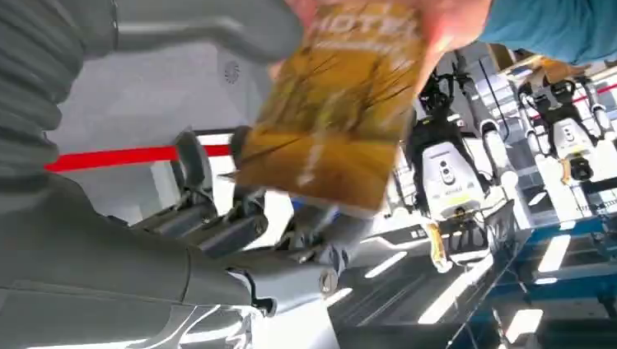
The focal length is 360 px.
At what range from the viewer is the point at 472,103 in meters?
1.947

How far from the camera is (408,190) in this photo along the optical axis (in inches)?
79.95

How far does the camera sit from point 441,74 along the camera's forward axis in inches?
81.10

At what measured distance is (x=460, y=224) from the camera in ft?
6.333

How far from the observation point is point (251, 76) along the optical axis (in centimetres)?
139.6

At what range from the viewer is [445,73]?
205.8 centimetres

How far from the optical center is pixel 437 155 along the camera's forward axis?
6.179ft

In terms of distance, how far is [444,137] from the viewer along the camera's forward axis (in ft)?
6.339

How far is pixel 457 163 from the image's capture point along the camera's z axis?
1867 mm
